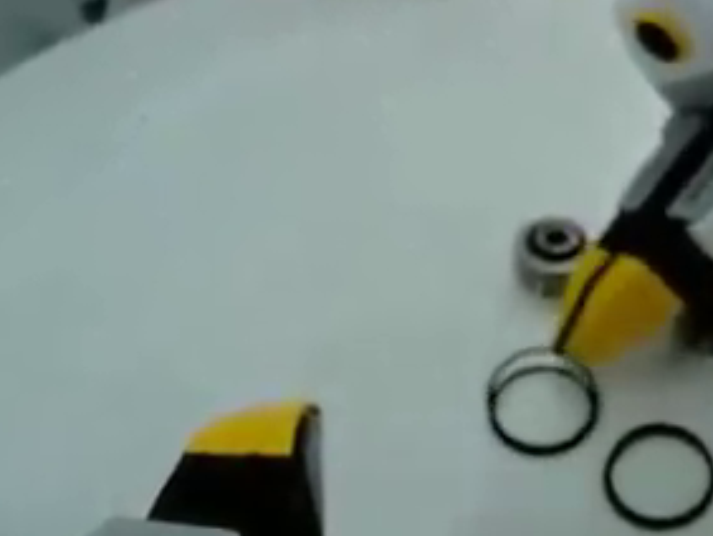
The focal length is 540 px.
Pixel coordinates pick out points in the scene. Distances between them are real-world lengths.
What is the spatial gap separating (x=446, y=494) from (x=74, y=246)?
316 millimetres

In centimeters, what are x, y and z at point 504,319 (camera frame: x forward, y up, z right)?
(25.0, -2.6, 6.9)

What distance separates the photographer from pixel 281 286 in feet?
0.980

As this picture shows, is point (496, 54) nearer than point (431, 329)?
No

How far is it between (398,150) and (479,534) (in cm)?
26.9

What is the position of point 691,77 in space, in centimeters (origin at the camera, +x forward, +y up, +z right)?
(17.9, 7.7, 13.6)

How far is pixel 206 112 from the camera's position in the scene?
1.619 feet

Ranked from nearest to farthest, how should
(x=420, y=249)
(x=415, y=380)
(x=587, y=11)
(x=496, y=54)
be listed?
(x=415, y=380) → (x=420, y=249) → (x=496, y=54) → (x=587, y=11)

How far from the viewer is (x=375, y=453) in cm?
21.6

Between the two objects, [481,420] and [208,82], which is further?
[208,82]

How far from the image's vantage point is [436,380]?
235mm

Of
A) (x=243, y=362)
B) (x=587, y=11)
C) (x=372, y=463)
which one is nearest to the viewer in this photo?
(x=372, y=463)

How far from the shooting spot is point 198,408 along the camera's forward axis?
0.250 metres

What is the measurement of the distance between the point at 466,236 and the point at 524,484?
0.149 m

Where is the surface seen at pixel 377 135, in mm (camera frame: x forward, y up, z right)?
(398, 99, 15)

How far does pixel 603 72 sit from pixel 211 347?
1.272 feet

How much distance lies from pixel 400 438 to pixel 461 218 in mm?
143

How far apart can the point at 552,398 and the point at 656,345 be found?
5.6 cm

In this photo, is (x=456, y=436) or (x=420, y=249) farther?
(x=420, y=249)

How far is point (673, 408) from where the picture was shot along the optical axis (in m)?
0.192

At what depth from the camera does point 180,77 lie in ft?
1.924

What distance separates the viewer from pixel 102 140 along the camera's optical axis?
0.498 meters

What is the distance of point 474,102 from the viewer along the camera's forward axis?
0.410 m
